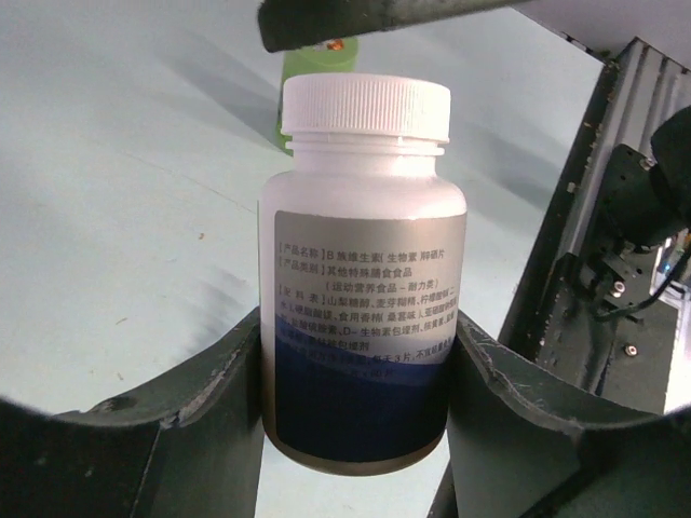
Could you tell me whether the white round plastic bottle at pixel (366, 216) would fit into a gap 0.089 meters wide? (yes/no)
yes
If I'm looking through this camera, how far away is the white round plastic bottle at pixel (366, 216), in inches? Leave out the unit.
3.8
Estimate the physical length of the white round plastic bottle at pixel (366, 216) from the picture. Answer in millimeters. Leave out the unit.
87
